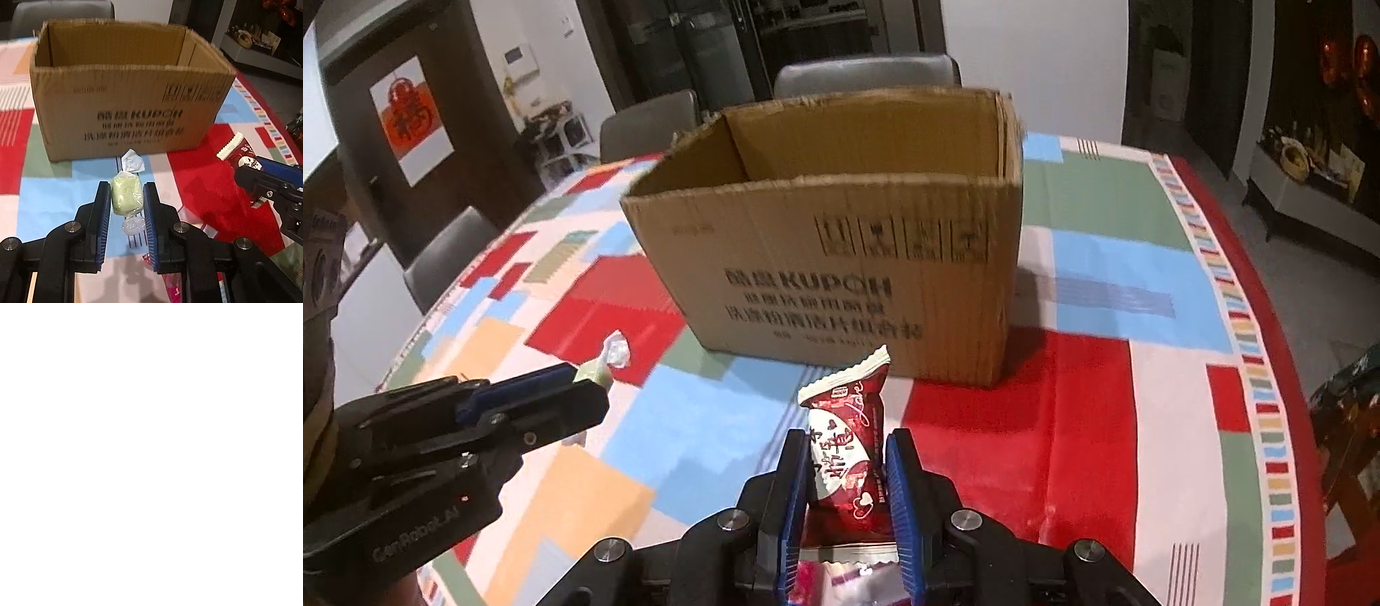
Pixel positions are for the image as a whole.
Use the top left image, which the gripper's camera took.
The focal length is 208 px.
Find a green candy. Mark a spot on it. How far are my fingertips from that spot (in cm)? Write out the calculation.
Where the fingertips would meet: pixel (126, 190), depth ≈ 13.1 cm
Green candy: pixel (127, 196), depth ≈ 11.4 cm
Forward = object depth - fingertip depth = 11.4 - 13.1 = -1.7 cm
Right of the fingertips ≈ 0.1 cm
Down from the fingertips ≈ -0.1 cm
Straight-line distance = √(forward² + right² + down²) = √((-1.7)² + 0.1² + (-0.1)²) = 1.7 cm
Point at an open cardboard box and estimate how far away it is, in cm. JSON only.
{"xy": [126, 95], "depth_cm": 21.2}
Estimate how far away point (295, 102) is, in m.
2.100
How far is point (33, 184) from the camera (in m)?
0.256
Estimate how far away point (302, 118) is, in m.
0.494
